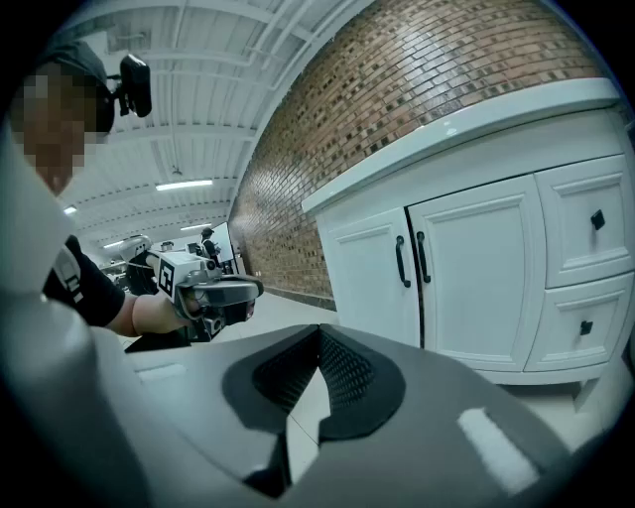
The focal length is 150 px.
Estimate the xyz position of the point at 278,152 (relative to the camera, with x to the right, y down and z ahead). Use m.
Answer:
(-0.501, -1.224, 1.623)

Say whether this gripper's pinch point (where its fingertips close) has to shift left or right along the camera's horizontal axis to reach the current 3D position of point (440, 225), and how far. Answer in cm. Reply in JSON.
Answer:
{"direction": "right", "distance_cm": 27.8}

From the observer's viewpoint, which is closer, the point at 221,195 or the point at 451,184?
the point at 451,184

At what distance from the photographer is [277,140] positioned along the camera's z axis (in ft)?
5.229

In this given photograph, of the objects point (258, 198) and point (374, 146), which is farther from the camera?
point (258, 198)

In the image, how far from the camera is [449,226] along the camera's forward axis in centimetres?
26.3

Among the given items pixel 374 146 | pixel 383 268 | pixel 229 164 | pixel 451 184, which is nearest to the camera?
pixel 451 184

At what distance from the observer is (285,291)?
2.174m

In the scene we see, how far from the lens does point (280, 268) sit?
2.137 m

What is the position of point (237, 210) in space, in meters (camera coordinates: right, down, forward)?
(-2.193, -1.093, 3.688)

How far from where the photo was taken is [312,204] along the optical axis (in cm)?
53.5

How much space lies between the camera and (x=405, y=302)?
1.232ft

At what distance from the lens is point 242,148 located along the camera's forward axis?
8.103 feet

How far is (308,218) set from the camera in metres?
1.410

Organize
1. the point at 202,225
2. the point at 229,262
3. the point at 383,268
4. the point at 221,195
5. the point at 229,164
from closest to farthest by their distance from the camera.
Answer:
the point at 383,268 → the point at 229,164 → the point at 229,262 → the point at 221,195 → the point at 202,225

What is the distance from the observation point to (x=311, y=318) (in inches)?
56.26

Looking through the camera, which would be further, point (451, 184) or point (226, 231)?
point (226, 231)

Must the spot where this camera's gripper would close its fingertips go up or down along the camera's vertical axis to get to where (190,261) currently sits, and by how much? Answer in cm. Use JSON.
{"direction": "up", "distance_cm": 3.6}

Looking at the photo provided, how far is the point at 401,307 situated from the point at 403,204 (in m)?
0.283

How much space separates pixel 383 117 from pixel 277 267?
83.51 inches

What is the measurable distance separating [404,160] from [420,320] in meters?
0.416

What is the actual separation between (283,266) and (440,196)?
1959 millimetres

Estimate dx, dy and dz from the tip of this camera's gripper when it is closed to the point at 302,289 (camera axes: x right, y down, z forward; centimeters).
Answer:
(-19.3, 40.1, 164.4)

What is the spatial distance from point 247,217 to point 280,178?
1.754 metres

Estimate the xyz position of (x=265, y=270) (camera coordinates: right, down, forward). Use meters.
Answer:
(-1.003, 0.359, 2.709)

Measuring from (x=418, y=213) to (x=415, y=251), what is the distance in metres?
0.093

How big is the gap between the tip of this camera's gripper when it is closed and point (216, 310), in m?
0.213
